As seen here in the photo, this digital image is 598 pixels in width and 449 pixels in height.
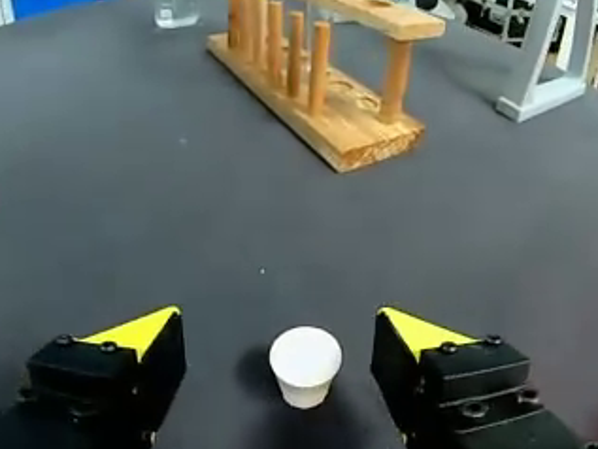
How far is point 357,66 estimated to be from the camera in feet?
1.159

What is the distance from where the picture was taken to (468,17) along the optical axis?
2876mm

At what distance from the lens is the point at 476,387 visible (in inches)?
2.74

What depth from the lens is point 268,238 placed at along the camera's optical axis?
7.40 inches

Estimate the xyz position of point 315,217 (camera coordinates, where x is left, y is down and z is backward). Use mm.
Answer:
(-8, -3, -199)

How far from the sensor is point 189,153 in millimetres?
236

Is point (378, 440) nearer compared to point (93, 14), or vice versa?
point (378, 440)

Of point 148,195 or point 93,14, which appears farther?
point 93,14

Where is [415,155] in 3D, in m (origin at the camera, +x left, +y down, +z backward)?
(-0.075, -0.042, -0.243)

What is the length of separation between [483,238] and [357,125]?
0.104m

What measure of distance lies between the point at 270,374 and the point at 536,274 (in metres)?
0.134

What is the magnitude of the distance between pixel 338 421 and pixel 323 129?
16.7cm

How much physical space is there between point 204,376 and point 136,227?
3.48 inches

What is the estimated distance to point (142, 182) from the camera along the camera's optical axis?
214 millimetres

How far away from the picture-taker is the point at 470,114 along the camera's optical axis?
29.1 cm

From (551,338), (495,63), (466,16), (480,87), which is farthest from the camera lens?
(466,16)

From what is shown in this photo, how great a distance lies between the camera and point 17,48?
1.350ft

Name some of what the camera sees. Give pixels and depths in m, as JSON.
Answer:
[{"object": "small white stopper", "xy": [306, 366], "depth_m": 0.115}]
